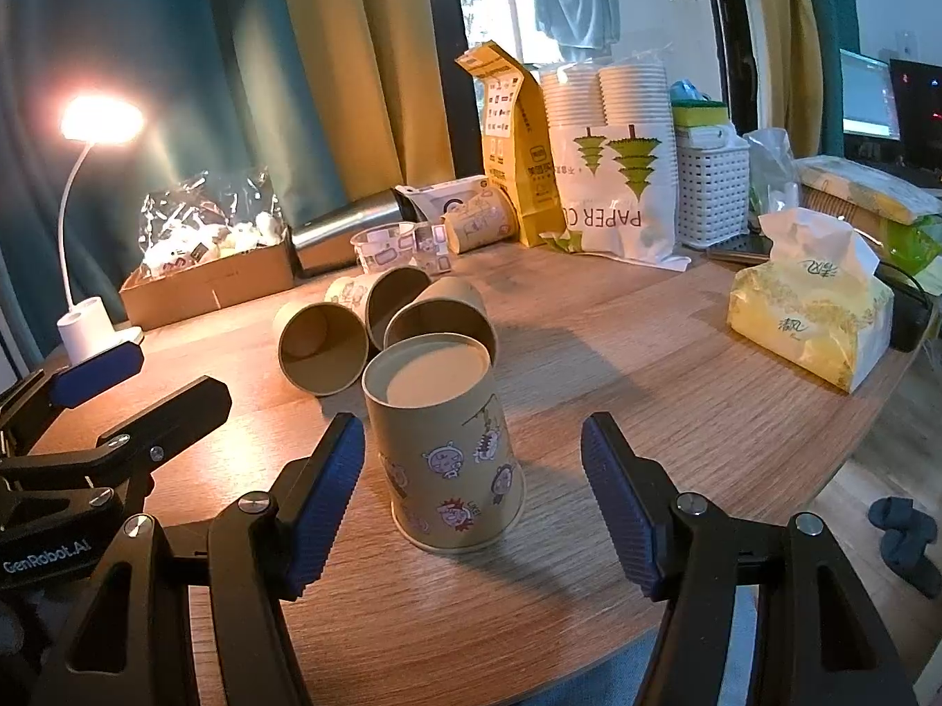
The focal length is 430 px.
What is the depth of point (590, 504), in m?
0.188
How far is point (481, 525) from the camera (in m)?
0.171
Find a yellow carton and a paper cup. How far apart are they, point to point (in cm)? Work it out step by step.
Yellow carton: at (514, 123), depth ≈ 46.1 cm
Paper cup: at (438, 420), depth ≈ 15.0 cm
Offset across the image ≈ 26.2 cm
Depth offset = 46.1 - 15.0 = 31.1 cm
Straight-line distance = √(offset across the image² + depth offset²) = √(26.2² + 31.1²) = 40.7 cm
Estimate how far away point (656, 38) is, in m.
1.466
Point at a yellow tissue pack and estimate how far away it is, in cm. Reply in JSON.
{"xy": [815, 304], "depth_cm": 22.1}
